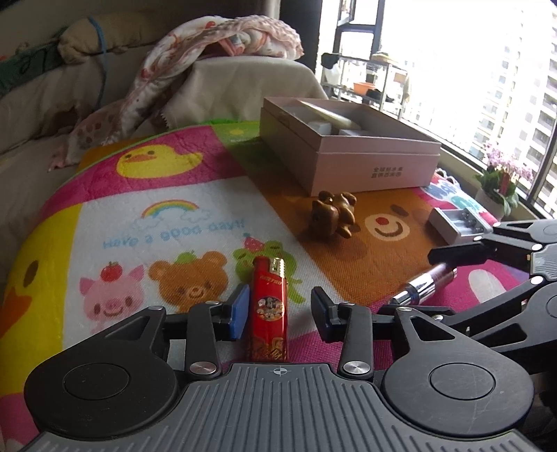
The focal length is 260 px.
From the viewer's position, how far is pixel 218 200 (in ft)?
0.841

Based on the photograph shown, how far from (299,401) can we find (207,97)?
505 mm

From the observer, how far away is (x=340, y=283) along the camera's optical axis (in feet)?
0.612

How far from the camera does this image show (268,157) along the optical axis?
346mm

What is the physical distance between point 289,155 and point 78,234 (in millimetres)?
251

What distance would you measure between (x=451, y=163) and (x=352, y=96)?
137.7 centimetres

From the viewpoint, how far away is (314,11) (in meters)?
0.851

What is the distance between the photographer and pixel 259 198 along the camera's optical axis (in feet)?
0.873

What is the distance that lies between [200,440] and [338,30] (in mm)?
3574

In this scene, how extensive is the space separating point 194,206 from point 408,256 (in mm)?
207

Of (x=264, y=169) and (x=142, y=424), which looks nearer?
(x=142, y=424)

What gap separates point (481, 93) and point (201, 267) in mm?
2576

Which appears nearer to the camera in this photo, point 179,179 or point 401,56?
point 179,179

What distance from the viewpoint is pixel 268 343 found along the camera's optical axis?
0.116 meters

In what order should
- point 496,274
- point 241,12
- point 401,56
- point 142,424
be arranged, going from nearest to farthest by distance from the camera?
1. point 142,424
2. point 496,274
3. point 241,12
4. point 401,56

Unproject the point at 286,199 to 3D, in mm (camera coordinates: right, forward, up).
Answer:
(8, 268, 32)

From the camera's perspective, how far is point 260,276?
14.5 cm

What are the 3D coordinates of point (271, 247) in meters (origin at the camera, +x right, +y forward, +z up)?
(-0.007, 0.211, -0.014)

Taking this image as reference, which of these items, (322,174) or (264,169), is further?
(264,169)

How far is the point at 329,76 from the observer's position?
241.6 cm

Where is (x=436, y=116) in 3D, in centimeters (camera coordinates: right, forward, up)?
(149.1, 197.8, 107.6)

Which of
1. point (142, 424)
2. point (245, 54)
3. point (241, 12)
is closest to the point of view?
point (142, 424)

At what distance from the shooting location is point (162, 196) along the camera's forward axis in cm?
25.0
